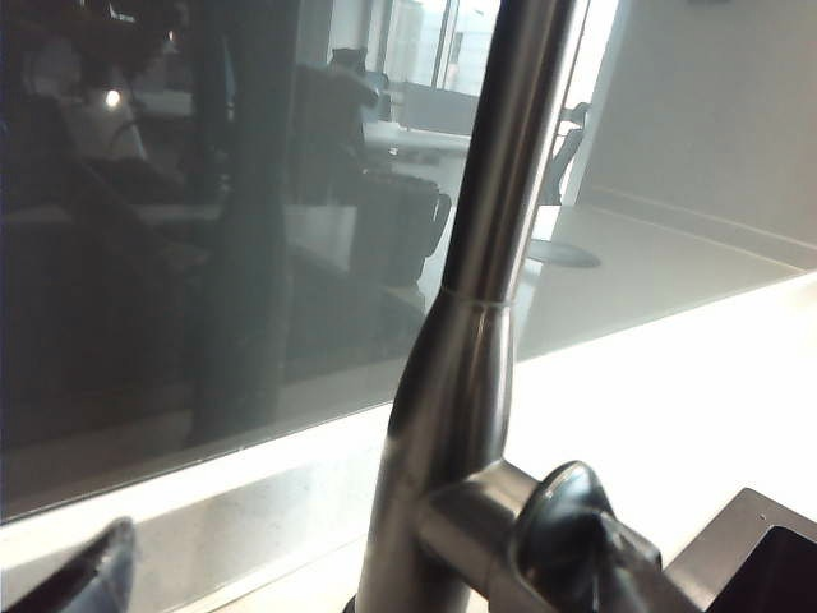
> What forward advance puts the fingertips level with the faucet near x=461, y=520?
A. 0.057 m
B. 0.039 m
A.
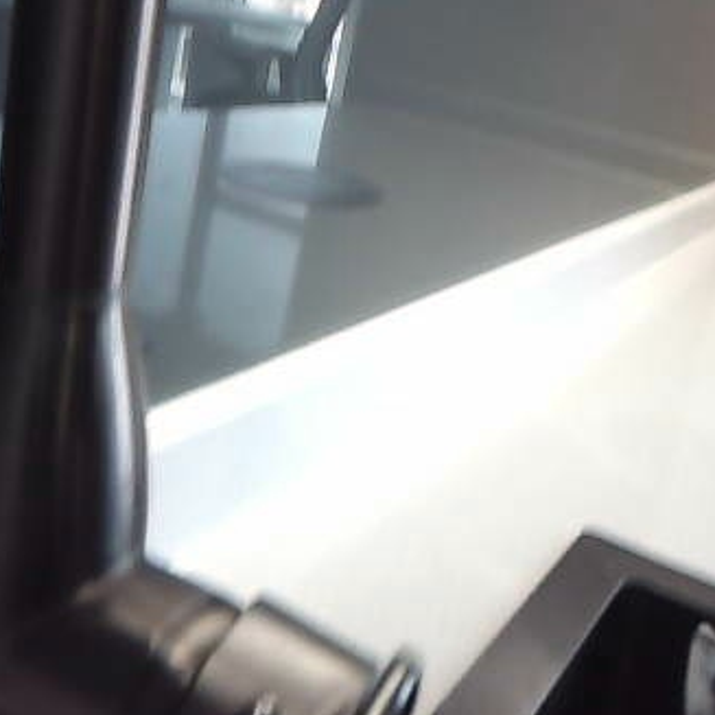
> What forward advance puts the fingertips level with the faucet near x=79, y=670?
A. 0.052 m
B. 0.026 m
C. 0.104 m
A.
